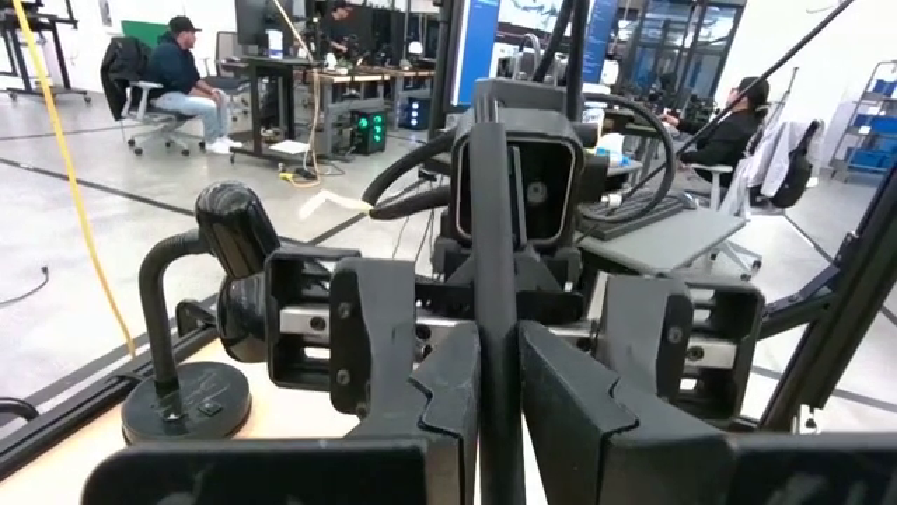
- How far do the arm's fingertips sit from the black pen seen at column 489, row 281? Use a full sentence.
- From the end effector fingertips to the black pen seen at column 489, row 281 it is 1.4 cm.
